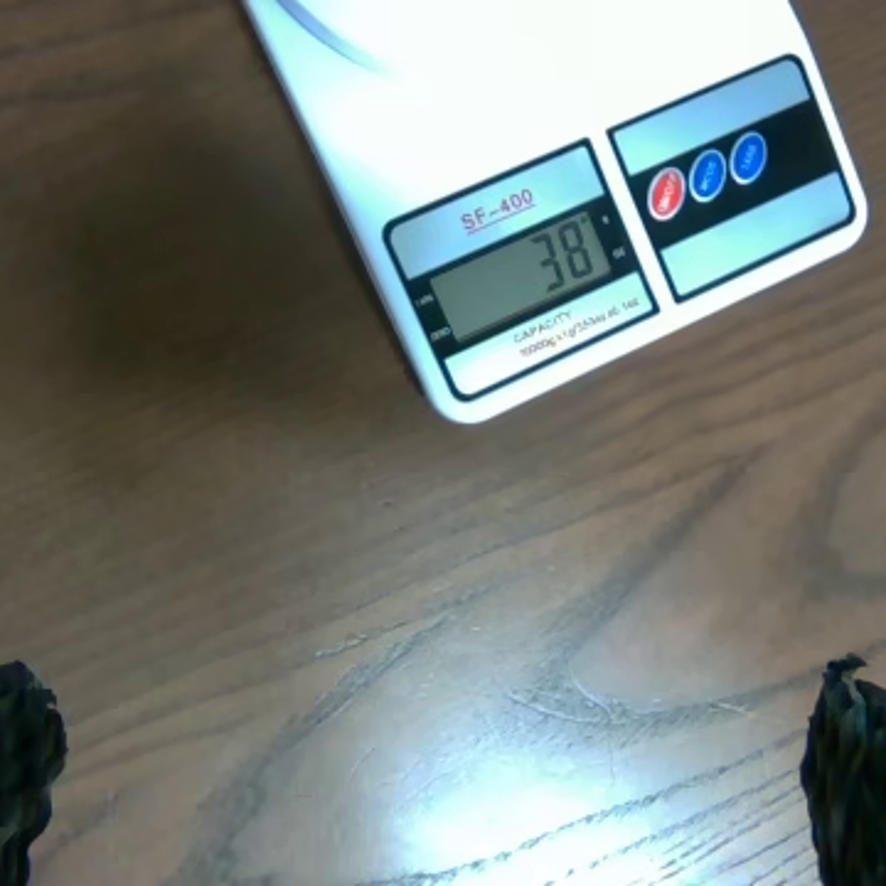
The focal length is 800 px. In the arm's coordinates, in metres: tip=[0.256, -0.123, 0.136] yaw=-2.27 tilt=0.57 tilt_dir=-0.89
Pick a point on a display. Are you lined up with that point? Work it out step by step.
Display: at (550, 262)
Where the gripper would land: (377, 606)
Gap right in the image ≈ 0.048 m
Gap up in the image ≈ 0.100 m
Image right, in the arm's axes = (cos(yaw), sin(yaw)) = (cos(-2.27), sin(-2.27)) = (-0.644, -0.765)
Image up, in the arm's axes = (-sin(yaw), cos(yaw)) = (0.765, -0.644)
Move = gap right * image right + gap up * image up = 0.048 * (-0.644, -0.765) + 0.100 * (0.765, -0.644) = (0.046, -0.101) m
Target = tip + move = (0.256, -0.123) + (0.046, -0.101) = (0.302, -0.224) m
Distance to move = sqrt(0.046^2 + (-0.101)^2) = 0.111 m
Lined up (within 0.02 m)? 0.111 >= 0.02, so no
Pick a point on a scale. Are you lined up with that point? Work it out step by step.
Scale: at (584, 151)
Where the gripper would land: (377, 606)
Gap right in the image ≈ 0.057 m
Gap up in the image ≈ 0.133 m
Image right, in the arm's axes = (cos(yaw), sin(yaw)) = (cos(-2.27), sin(-2.27)) = (-0.644, -0.765)
Image up, in the arm's axes = (-sin(yaw), cos(yaw)) = (0.765, -0.644)
Move = gap right * image right + gap up * image up = 0.057 * (-0.644, -0.765) + 0.133 * (0.765, -0.644) = (0.065, -0.129) m
Target = tip + move = (0.256, -0.123) + (0.065, -0.129) = (0.321, -0.252) m
Distance to move = sqrt(0.065^2 + (-0.129)^2) = 0.144 m
Lined up (within 0.02 m)? 0.144 >= 0.02, so no
